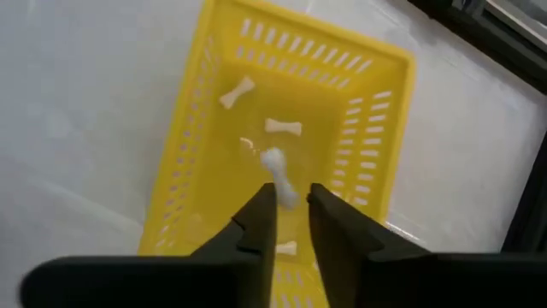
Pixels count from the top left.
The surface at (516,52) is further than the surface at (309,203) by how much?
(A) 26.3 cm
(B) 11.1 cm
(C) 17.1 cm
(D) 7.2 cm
(B)

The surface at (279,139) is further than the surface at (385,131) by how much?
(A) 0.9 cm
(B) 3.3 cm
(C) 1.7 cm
(B)

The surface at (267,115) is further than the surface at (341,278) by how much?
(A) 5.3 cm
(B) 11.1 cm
(B)

